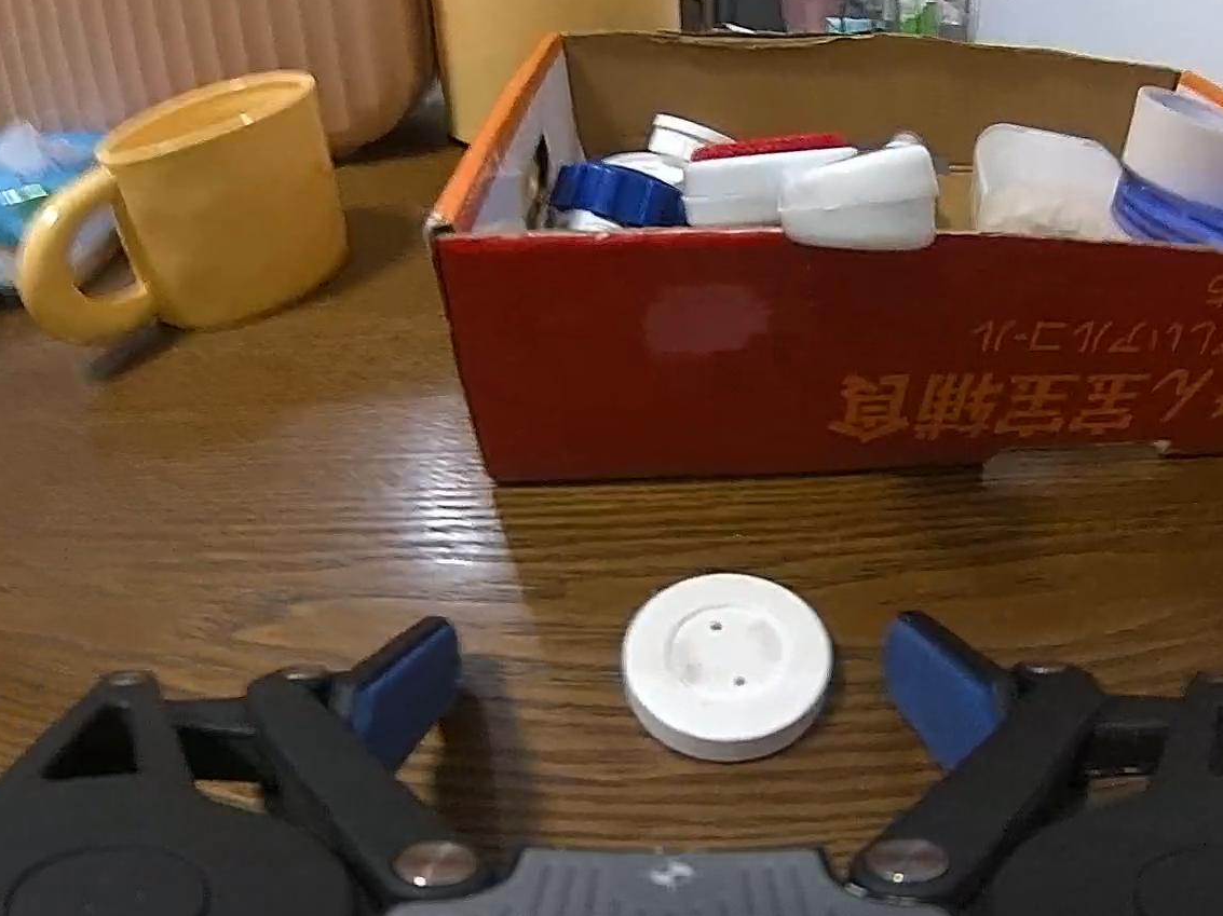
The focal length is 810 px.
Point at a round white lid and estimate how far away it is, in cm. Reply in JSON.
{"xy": [730, 657], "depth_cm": 15.4}
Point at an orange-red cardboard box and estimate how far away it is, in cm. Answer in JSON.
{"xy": [664, 351], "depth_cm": 17.7}
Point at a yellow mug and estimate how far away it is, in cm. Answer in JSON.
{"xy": [220, 180], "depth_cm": 24.8}
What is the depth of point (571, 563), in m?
0.19
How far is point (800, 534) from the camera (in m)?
0.19
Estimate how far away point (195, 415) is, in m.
0.24
